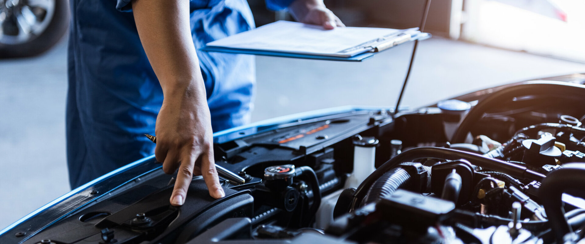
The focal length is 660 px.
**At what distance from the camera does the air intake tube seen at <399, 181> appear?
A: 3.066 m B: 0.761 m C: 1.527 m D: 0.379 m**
B

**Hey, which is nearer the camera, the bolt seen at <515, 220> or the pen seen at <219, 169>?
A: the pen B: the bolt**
B

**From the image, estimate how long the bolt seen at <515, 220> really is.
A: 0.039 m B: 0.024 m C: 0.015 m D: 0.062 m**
A

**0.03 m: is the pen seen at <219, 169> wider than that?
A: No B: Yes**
A

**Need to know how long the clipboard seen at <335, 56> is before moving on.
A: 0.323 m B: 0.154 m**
A

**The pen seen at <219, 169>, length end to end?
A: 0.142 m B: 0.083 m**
A

